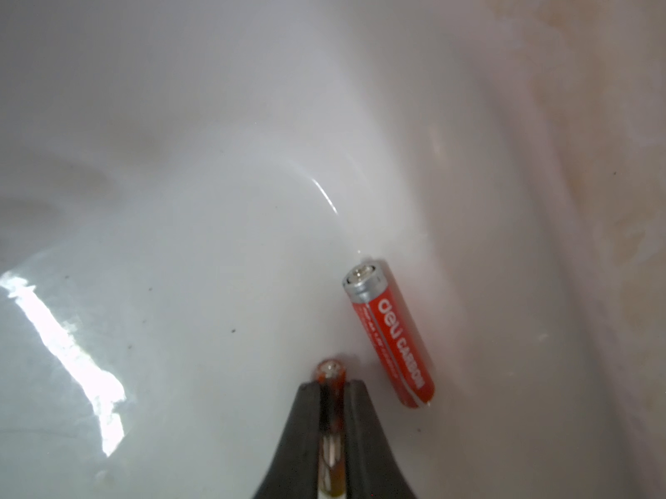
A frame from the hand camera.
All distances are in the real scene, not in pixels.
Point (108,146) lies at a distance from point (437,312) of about 12 cm.
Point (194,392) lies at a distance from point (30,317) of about 5 cm.
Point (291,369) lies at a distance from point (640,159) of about 17 cm.
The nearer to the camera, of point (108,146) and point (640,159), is point (108,146).
